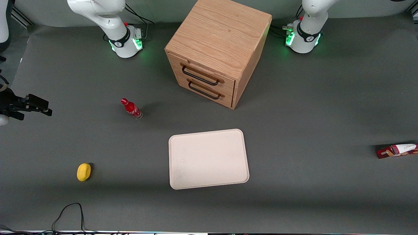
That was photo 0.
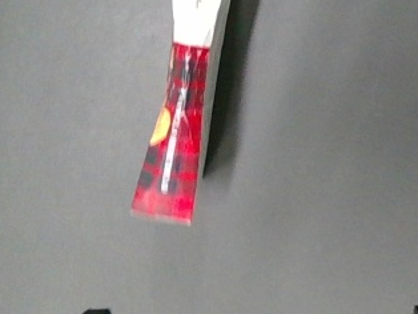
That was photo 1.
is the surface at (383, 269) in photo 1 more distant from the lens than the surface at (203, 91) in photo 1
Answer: yes
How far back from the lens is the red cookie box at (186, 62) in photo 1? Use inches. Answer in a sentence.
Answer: I'd say 13.2 inches.
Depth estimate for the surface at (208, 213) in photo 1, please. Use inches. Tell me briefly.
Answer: Depth: 18.8 inches.
